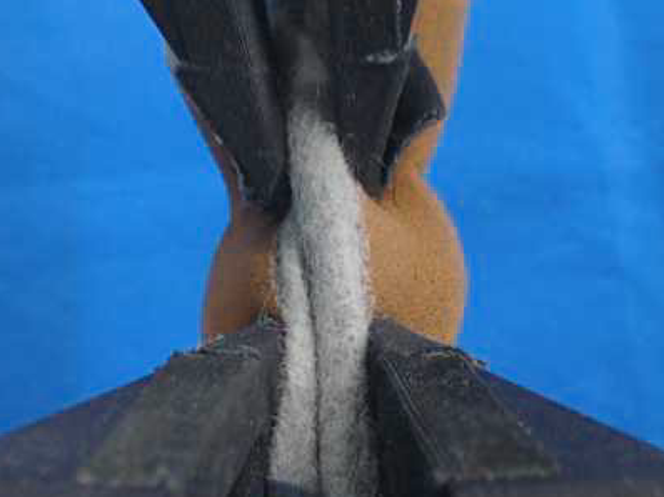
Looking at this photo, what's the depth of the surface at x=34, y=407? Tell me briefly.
The surface at x=34, y=407 sits about 0.319 m away.
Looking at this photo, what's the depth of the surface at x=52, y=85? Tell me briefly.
The surface at x=52, y=85 sits about 0.363 m away.
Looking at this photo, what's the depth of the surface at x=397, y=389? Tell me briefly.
The surface at x=397, y=389 sits about 0.119 m away.
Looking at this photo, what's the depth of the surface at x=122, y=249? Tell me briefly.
The surface at x=122, y=249 sits about 0.336 m away.
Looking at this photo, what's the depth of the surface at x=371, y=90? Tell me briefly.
The surface at x=371, y=90 sits about 0.138 m away.
